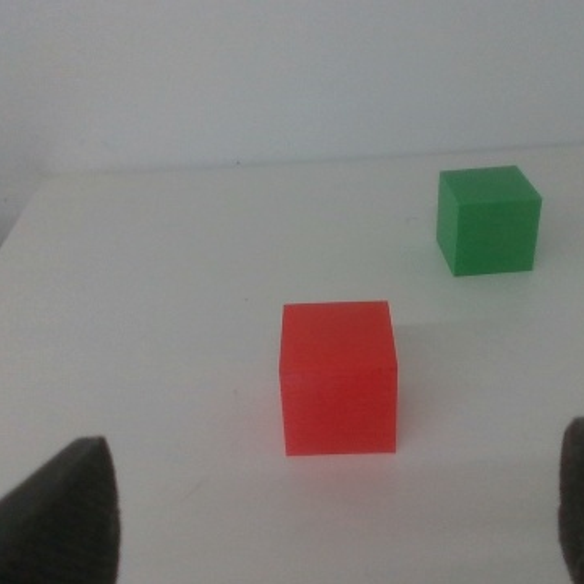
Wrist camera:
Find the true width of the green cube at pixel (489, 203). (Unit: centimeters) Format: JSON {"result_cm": 6.0}
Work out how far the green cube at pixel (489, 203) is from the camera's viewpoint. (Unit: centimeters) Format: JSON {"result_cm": 41.7}
